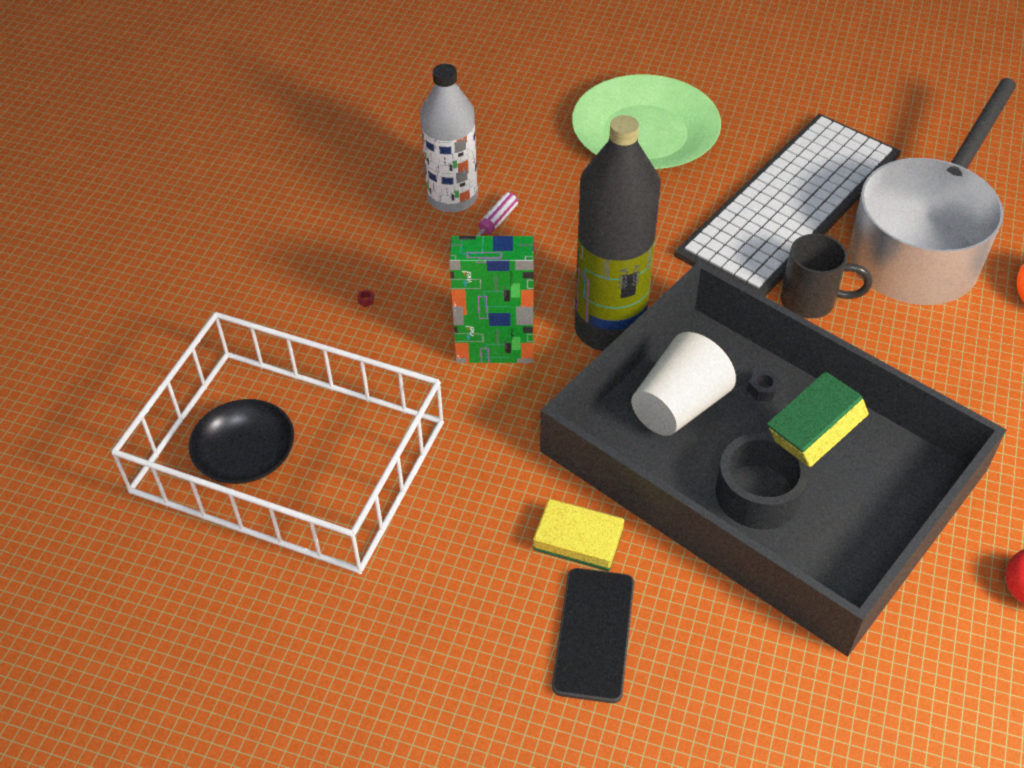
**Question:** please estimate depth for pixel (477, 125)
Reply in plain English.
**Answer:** Pixel (477, 125) lies at roughly 1.80 m from the camera.

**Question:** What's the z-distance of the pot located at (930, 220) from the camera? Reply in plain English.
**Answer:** Relative to the camera, the pot located at (930, 220) sits at a depth of 1.66 m.

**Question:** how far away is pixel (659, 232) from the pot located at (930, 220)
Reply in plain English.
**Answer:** Pixel (659, 232) lies at a distance from the pot located at (930, 220) of about 0.36 m.

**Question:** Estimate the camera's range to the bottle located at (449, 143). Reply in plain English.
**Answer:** The estimated depth of the bottle located at (449, 143) from the camera is 1.60 m.

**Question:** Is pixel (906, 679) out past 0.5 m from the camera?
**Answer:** Yes

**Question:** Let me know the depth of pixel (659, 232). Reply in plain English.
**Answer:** The z-distance from the camera to pixel (659, 232) is 1.66 m.

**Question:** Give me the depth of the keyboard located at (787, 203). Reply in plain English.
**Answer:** The keyboard located at (787, 203) lies at roughly 1.67 m from the camera.

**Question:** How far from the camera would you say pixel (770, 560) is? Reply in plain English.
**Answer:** The distance between the camera and pixel (770, 560) comes out to 1.25 m.

